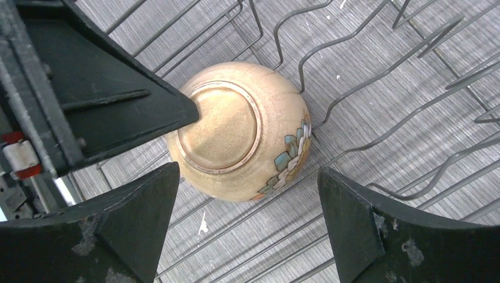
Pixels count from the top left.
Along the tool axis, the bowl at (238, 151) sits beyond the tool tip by 1.2 centimetres.
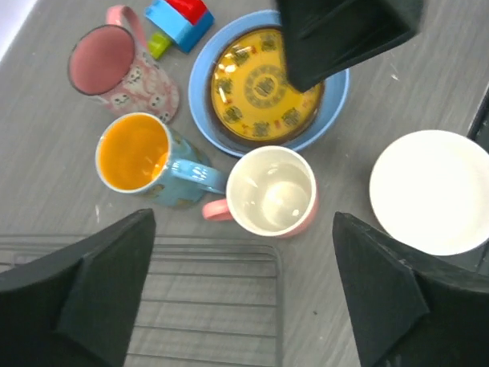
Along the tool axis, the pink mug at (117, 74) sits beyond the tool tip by 24.3 centimetres.
